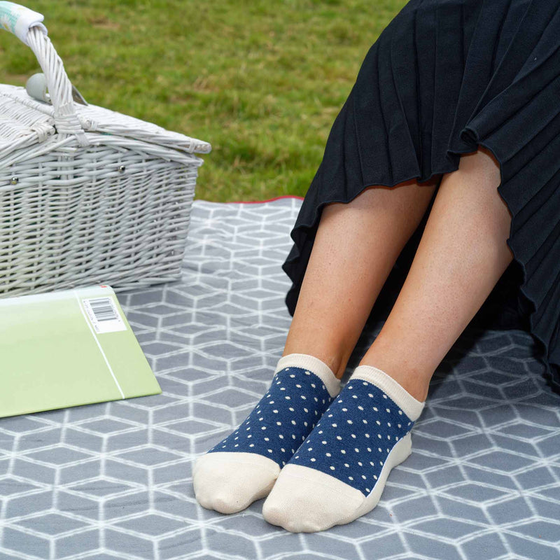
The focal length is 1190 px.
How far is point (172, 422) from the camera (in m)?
1.288
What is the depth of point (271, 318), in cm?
153.1
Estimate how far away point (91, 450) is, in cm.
122.8
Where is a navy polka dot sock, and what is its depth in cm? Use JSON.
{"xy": [346, 455], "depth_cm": 113.5}
